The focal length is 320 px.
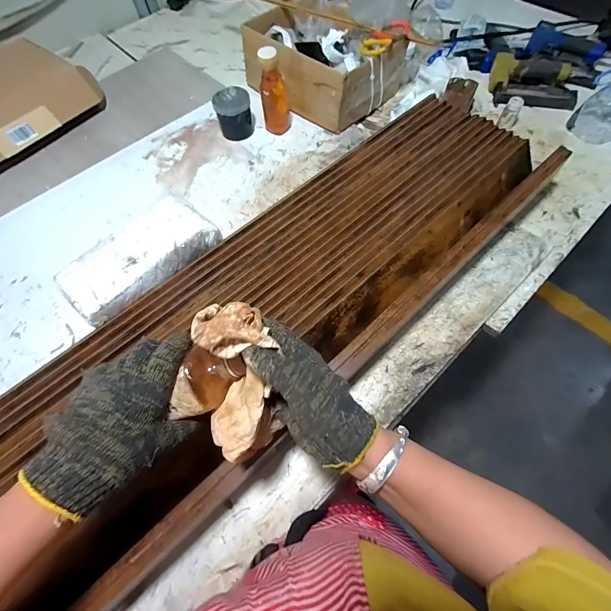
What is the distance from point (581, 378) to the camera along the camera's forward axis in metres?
1.251

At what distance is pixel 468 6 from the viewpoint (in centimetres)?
102.7

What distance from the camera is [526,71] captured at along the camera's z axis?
785 mm

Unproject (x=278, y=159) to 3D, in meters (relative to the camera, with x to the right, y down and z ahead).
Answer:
(-0.061, -0.329, 0.720)

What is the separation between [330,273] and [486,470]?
1112 mm

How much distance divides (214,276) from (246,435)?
0.286m

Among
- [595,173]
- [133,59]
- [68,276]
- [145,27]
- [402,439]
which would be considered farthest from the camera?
[145,27]

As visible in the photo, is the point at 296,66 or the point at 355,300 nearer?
the point at 355,300

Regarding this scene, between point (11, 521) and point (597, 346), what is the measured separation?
67.91 inches

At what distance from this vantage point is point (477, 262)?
1.896 ft

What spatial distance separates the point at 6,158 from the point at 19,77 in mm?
173

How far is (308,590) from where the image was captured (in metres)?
0.217

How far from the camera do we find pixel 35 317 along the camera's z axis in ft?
1.898

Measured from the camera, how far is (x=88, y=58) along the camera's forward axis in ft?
2.970

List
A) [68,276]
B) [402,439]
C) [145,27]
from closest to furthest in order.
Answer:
[402,439] → [68,276] → [145,27]

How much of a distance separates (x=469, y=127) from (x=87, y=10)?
3.657ft

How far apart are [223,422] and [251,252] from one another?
0.296m

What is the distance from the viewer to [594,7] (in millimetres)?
895

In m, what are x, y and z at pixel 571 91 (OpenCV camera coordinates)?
(0.635, -0.510, 0.763)

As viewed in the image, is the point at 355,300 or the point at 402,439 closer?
the point at 402,439

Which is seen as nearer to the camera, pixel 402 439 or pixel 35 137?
pixel 402 439

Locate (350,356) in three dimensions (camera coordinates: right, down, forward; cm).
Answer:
(5.9, 6.8, 42.0)

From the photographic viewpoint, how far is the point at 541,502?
1076 millimetres
